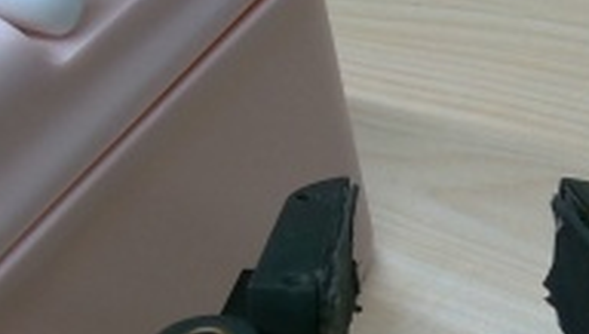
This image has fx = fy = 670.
### How much distance separates the camera from point <366, 78>? A rough figure will do.
32 cm

### Calculate the distance from point <283, 301> to point <44, 255>. A rough figure will do.
6 cm

### Looking at this photo, what's the depth of point <44, 255>? A rough figure will do.
12 cm

### Checking: how far is point <90, 307> from my camera right now? A rough figure will do.
13 cm

### Depth to point <415, 176>, please. A rough figure will do.
27 cm

### Is point <427, 304> nearer than 10 cm to the camera or not? True or false?
false

### I'd like to know the distance between point <486, 47> and point <415, 176>. A rough figure will do.
9 cm

